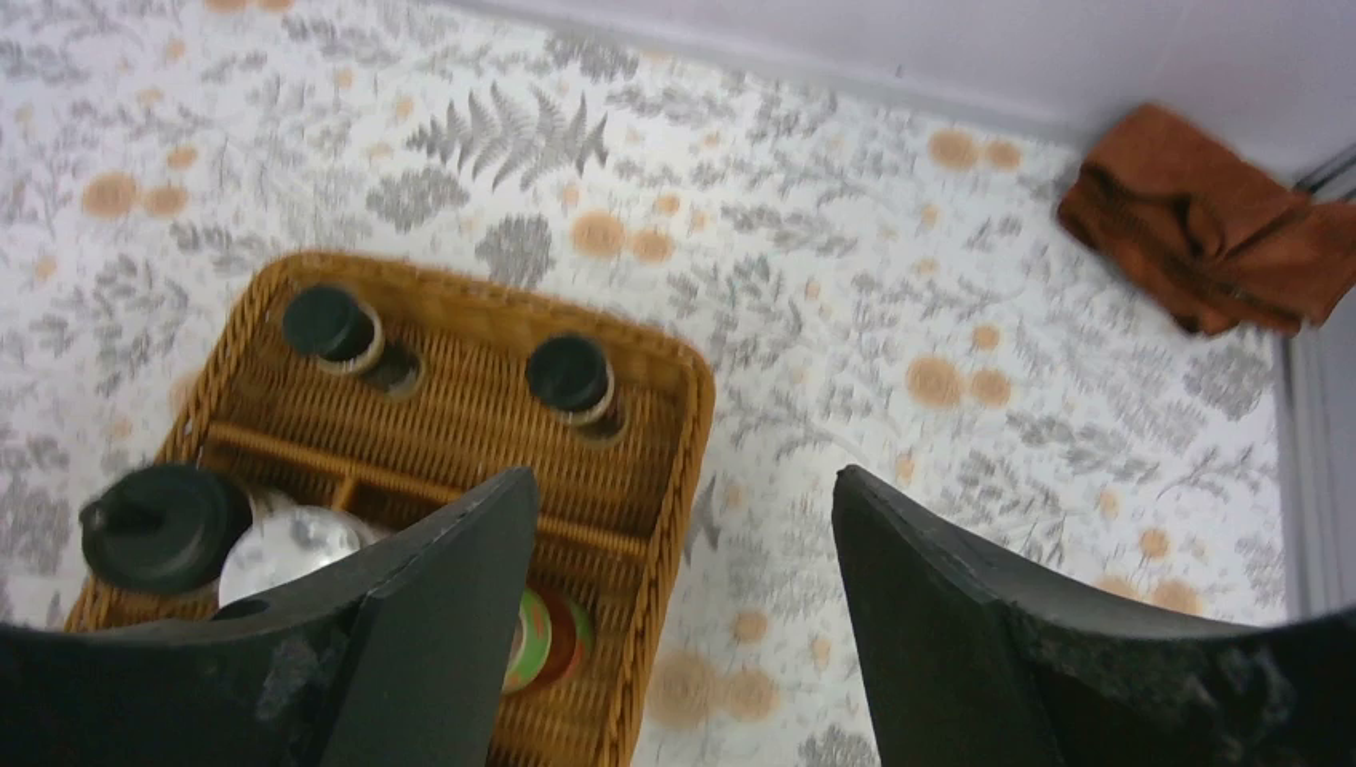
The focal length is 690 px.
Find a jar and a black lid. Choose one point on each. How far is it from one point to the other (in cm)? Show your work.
Jar: at (331, 323), depth ≈ 35.4 cm
Black lid: at (566, 366), depth ≈ 34.9 cm
Offset in the image plane ≈ 12.4 cm
Depth offset = 35.4 − 34.9 = 0.5 cm
Distance = √(offset in the image plane² + depth offset²) = √(12.4² + 0.5²) = 12.4 cm
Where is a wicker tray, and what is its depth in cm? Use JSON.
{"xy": [464, 328], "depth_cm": 45.6}
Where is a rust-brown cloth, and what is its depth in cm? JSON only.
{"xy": [1222, 240], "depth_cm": 46.8}
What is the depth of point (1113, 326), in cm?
50.3
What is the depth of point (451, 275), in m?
0.426
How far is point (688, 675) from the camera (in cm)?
41.2
